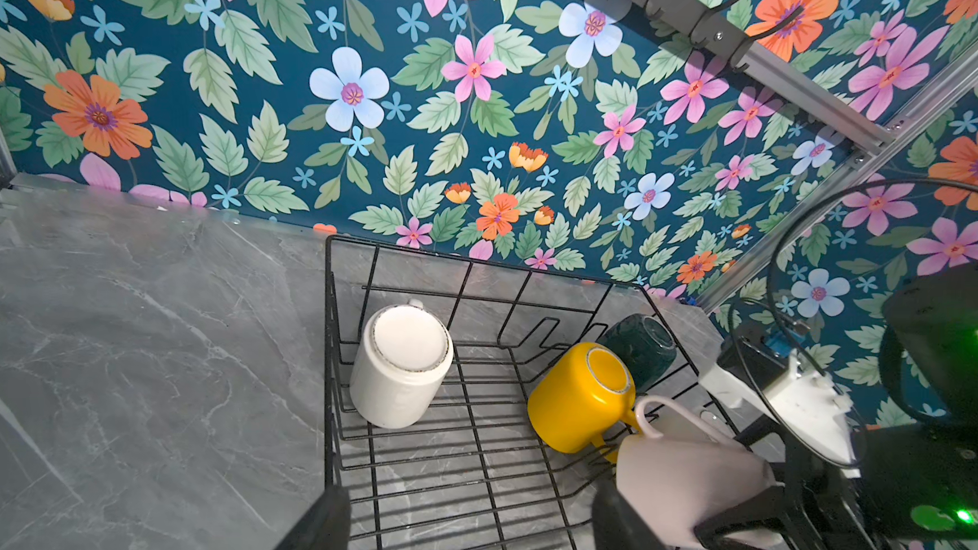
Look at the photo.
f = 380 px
Query: Is the upside-down cream mug @ (403, 369) beyond where the jaws end up after a 20in advance along their pointing direction? Answer yes or no.
Result: No
Query: State whether the upside-down cream mug @ (403, 369) appears left or right of the gripper.
Result: Left
